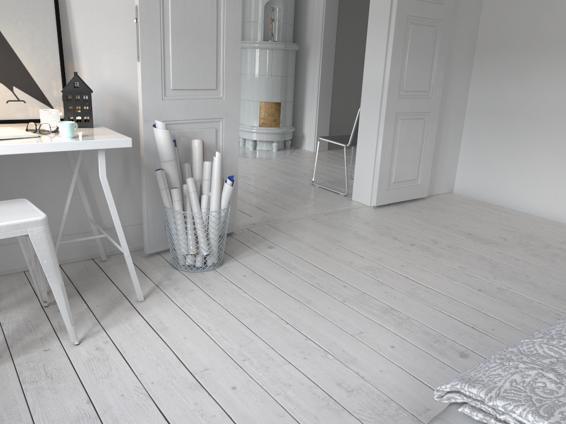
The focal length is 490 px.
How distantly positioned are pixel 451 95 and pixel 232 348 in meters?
3.28

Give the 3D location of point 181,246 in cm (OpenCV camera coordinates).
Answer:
(-54, 19, 261)

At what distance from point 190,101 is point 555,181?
2.97 metres

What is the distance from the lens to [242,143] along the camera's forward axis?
21.6 feet

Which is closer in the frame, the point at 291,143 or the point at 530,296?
the point at 530,296

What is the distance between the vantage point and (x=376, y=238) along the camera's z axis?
3322 mm

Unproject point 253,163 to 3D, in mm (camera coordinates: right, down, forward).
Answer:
(-334, -527, 5535)

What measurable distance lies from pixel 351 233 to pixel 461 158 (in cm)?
181

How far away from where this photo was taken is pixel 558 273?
9.45 feet

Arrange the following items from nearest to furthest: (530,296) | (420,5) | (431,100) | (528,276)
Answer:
(530,296) → (528,276) → (420,5) → (431,100)

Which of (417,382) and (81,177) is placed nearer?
(417,382)

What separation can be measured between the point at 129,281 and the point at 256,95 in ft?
13.3

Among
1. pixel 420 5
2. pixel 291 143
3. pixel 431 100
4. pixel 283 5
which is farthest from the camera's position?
pixel 291 143

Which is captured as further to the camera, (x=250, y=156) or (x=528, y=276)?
(x=250, y=156)

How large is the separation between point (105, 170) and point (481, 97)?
350 centimetres

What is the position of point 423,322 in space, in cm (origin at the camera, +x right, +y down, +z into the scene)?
(64, 51, 224)

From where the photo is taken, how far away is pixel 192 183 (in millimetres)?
2685

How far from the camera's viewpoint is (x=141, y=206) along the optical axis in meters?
2.87

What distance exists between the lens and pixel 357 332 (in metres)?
2.13

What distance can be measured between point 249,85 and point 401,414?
16.7ft

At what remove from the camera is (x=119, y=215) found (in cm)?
281

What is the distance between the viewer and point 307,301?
2.39 m

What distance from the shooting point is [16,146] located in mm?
1799
